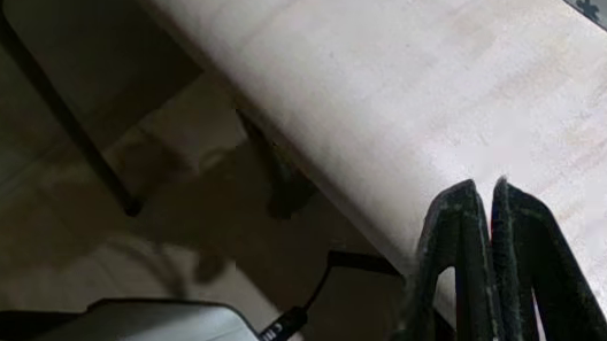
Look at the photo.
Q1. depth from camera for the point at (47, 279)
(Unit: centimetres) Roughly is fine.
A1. 120 cm

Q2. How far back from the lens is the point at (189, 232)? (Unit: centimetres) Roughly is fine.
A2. 120 cm

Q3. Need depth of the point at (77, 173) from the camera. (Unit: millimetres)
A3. 1271 mm

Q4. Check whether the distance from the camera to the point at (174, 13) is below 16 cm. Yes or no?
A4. no

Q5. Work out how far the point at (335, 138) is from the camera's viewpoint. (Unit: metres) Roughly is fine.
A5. 0.33 m

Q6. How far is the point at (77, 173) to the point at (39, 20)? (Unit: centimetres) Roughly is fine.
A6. 32 cm

